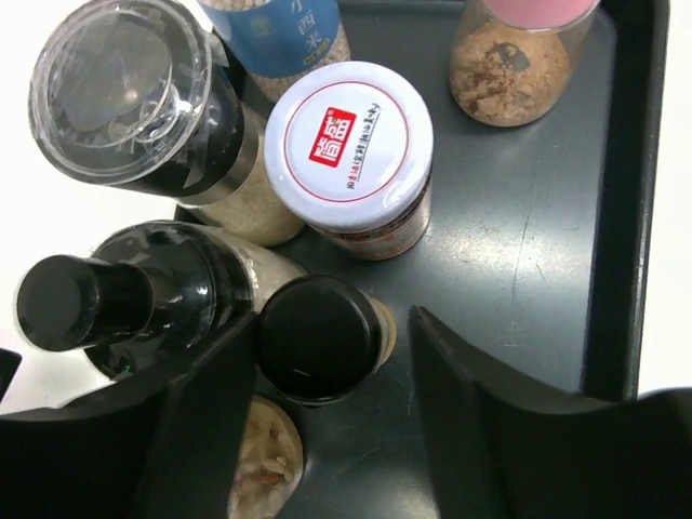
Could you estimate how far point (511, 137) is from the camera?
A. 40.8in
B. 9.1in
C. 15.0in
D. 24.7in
B
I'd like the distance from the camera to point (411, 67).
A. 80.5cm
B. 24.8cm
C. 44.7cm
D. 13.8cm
B
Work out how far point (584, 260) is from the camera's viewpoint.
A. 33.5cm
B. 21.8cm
B
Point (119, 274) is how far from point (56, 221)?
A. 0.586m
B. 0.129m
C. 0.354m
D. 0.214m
D
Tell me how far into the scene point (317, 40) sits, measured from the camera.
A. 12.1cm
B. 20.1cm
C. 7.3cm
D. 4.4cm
B
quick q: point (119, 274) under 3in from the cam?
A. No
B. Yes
A
